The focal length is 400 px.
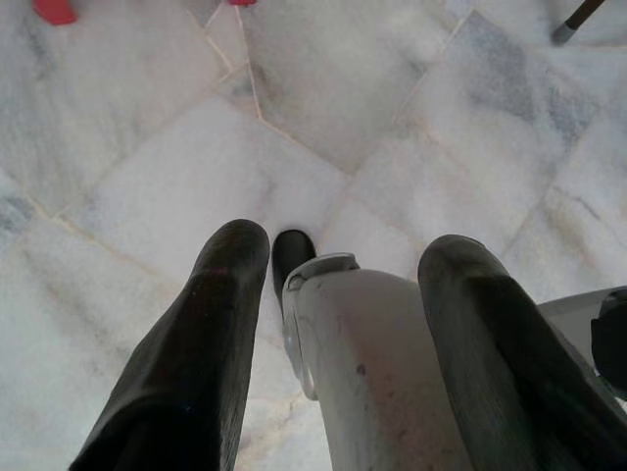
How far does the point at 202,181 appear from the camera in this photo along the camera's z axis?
61.9 cm

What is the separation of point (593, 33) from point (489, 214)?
0.344m

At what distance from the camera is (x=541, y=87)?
654mm

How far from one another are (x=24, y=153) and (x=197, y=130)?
259 millimetres

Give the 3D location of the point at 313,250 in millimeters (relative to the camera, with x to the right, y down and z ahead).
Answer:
(-5, 23, 623)

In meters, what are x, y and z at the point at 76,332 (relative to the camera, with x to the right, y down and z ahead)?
(-0.365, 0.146, 0.609)

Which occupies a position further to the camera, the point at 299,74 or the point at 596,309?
the point at 299,74

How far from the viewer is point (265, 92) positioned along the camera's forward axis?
62.2 centimetres

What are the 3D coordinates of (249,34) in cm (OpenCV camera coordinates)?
(-10.4, -31.2, 61.8)

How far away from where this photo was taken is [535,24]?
0.650 meters

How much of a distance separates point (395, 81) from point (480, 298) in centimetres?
62.7

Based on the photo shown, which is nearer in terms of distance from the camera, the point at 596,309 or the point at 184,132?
the point at 596,309

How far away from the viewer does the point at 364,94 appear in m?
0.634

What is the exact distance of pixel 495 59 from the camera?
647mm

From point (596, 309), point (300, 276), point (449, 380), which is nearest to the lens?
point (449, 380)

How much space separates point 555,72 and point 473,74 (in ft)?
0.461

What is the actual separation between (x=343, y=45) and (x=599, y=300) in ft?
1.645

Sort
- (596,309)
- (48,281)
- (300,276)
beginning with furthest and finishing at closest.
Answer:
1. (48,281)
2. (596,309)
3. (300,276)

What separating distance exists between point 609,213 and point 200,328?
2.628ft

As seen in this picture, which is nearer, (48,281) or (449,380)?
(449,380)

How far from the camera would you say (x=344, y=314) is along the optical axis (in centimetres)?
16.4

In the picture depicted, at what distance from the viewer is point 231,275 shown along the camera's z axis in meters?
0.075

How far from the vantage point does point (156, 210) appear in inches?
24.21
